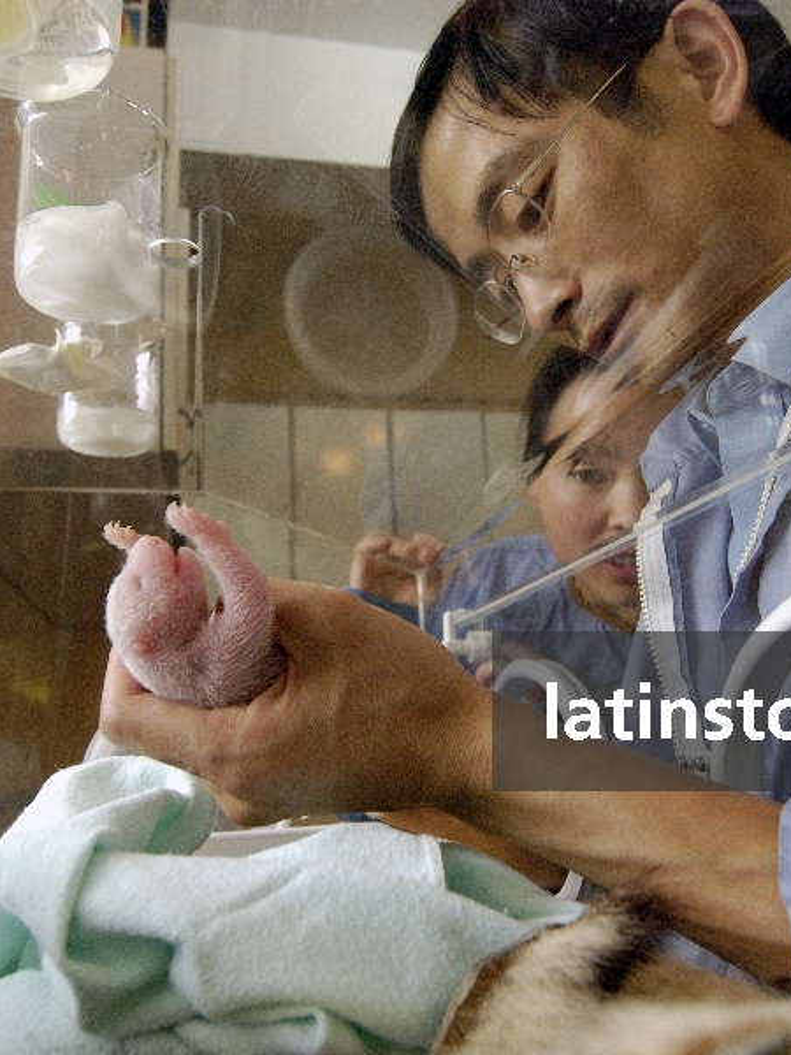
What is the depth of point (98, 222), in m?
0.627
